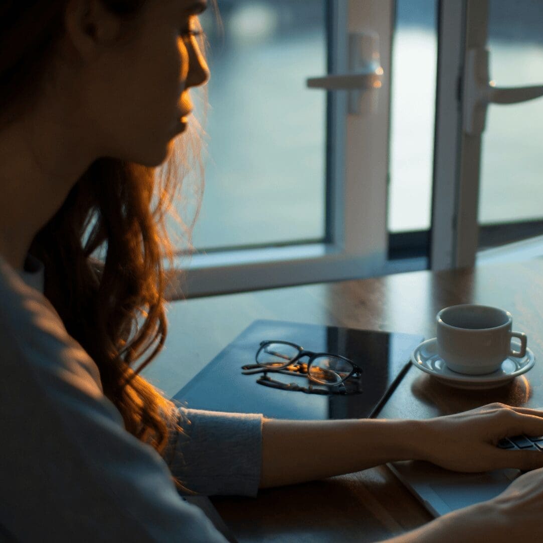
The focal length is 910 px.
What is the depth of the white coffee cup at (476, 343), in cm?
105.5
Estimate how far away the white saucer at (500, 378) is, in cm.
107.8
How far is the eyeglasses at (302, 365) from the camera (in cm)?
110.2
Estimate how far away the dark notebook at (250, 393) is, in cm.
108.8
